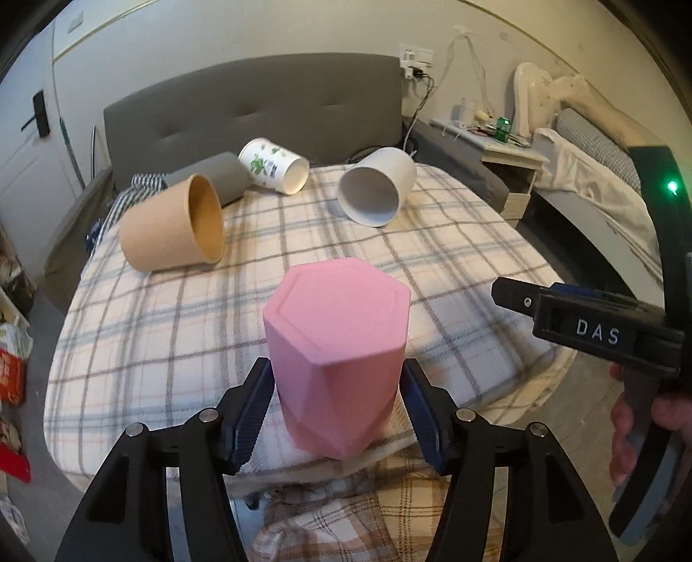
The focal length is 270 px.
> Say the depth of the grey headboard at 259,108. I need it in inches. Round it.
28 inches
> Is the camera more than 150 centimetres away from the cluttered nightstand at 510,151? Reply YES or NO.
NO
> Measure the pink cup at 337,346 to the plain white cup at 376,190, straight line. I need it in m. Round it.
0.24 metres
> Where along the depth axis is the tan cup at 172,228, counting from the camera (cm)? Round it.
19 centimetres
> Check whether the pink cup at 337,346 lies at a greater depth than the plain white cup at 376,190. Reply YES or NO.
NO
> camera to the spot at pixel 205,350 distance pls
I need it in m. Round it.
0.18 metres
